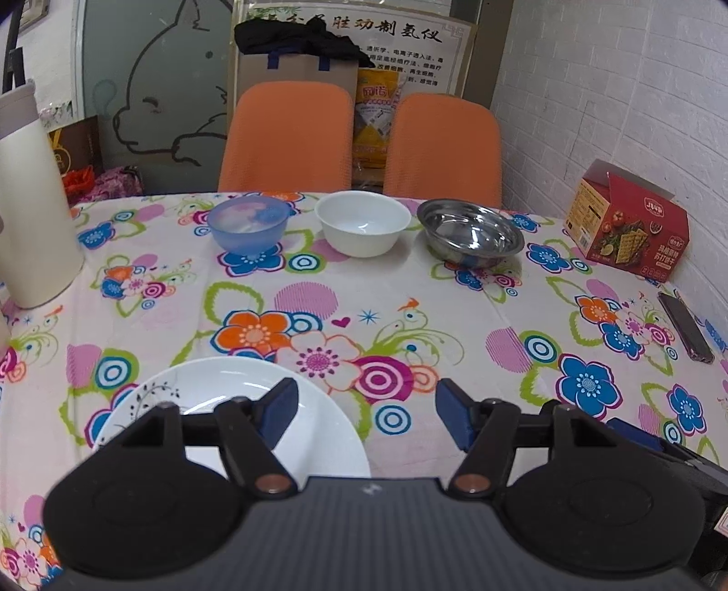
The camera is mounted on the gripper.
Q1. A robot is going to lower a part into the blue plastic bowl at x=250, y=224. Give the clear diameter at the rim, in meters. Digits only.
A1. 0.095

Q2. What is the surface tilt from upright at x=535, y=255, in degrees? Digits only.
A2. 90

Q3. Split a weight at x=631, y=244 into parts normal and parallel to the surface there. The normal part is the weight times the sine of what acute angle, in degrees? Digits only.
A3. 1

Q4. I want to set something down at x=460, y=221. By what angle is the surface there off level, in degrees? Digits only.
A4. 34

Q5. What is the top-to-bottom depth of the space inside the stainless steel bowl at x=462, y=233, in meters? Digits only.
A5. 0.031

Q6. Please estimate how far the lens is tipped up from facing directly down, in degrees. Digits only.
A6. 50

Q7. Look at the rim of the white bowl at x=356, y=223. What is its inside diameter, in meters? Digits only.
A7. 0.106

